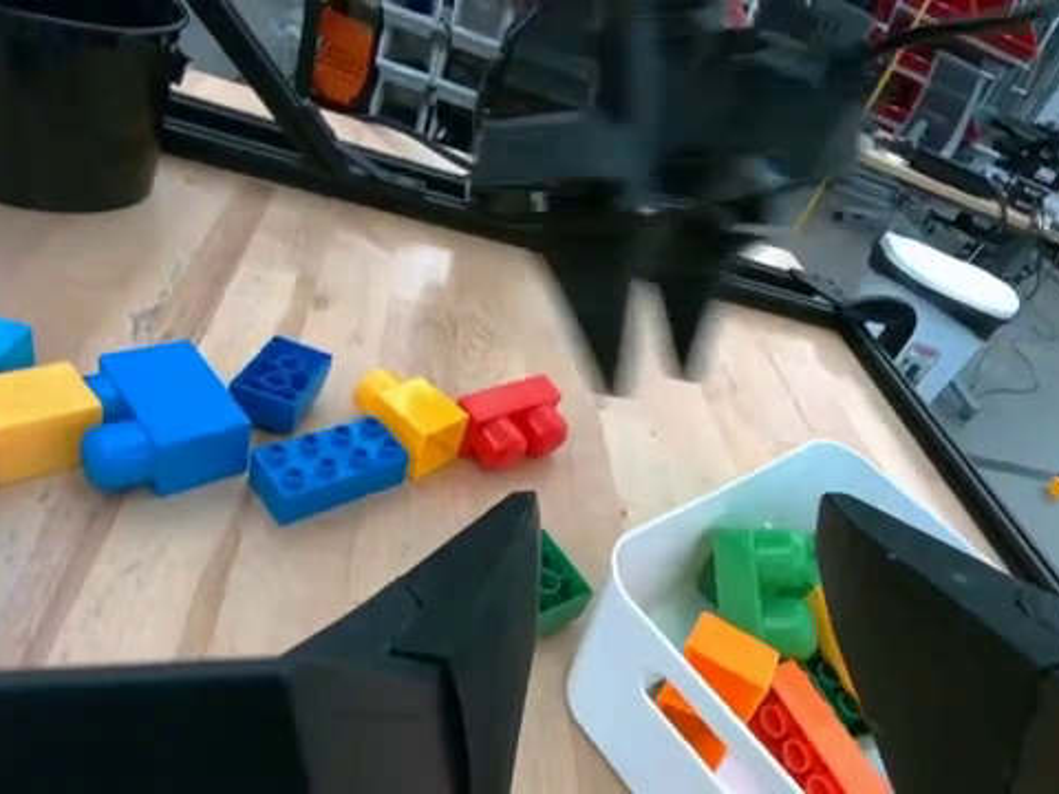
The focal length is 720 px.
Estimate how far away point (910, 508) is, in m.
0.370
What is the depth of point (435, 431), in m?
0.355
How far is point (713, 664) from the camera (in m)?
0.246
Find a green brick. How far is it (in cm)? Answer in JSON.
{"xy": [565, 594], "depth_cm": 33.0}
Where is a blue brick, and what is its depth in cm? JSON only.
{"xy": [321, 470], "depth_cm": 31.9}
